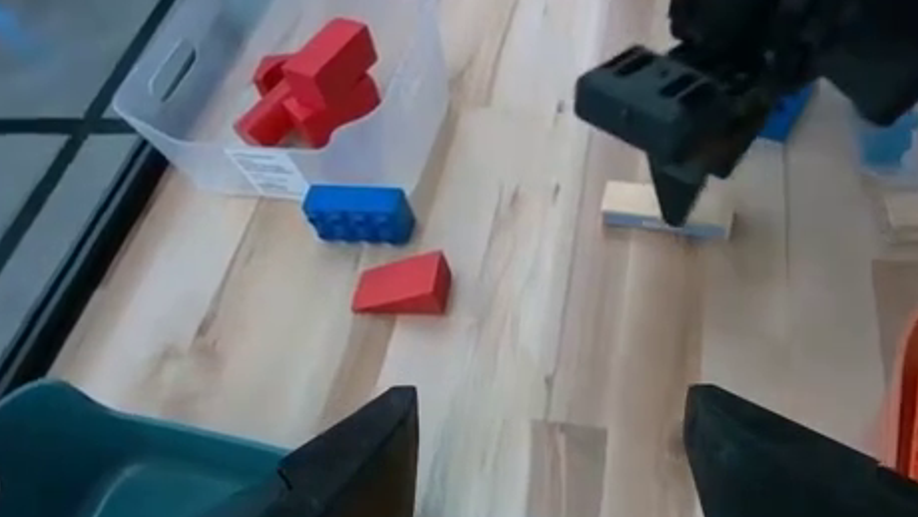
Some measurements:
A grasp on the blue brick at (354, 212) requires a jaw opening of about 3.5 cm.
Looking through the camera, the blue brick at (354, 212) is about 40.1 cm away.
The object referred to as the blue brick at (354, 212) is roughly 6.9 cm long.
